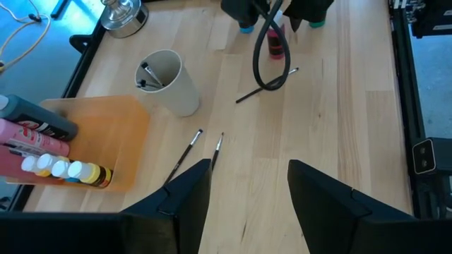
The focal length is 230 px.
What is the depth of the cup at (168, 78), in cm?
42.4
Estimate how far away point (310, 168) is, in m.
0.093
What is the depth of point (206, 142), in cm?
44.0
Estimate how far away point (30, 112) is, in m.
0.434
